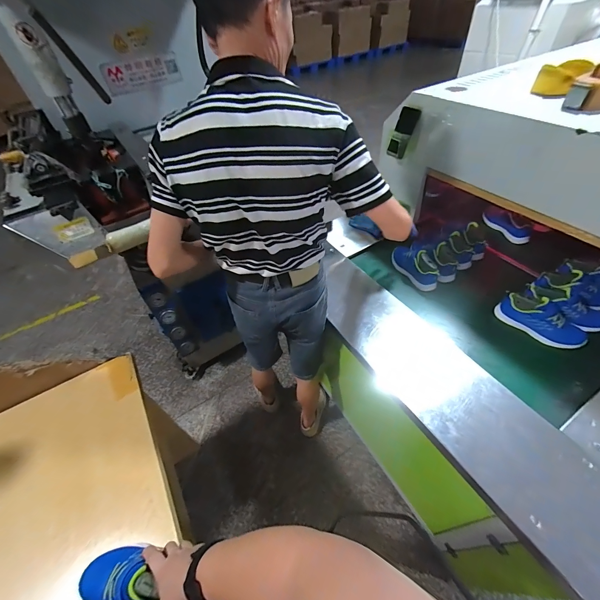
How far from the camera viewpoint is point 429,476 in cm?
124.1

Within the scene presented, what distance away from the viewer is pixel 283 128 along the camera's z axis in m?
0.527

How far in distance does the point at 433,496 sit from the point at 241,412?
0.945 meters

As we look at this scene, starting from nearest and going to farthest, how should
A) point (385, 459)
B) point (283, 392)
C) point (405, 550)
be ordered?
point (405, 550)
point (385, 459)
point (283, 392)

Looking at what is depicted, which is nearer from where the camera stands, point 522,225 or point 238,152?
point 238,152

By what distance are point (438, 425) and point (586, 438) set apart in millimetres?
321

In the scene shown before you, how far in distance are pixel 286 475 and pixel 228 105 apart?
1419 mm

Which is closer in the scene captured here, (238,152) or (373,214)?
(238,152)

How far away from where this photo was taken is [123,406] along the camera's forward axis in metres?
0.804

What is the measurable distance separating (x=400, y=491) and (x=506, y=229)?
1.180 metres

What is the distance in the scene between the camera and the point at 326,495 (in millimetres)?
1256

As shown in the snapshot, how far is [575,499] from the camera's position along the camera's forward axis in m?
0.590

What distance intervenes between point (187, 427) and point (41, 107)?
1424mm

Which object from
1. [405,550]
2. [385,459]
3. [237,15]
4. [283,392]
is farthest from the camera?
[283,392]

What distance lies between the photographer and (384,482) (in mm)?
1245

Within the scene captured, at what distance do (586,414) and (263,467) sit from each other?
47.87 inches

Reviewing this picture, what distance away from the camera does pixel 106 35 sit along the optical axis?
1020 mm

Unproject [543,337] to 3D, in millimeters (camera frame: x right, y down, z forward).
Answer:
(738, 113, 886)

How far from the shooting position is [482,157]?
991mm

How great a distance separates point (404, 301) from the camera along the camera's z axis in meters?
1.028

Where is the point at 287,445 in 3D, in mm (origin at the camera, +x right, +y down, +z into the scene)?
(-59, 712, 1431)

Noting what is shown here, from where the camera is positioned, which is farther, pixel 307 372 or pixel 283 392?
pixel 283 392

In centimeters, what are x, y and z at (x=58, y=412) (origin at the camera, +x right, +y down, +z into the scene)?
(-61.7, 28.8, 74.6)
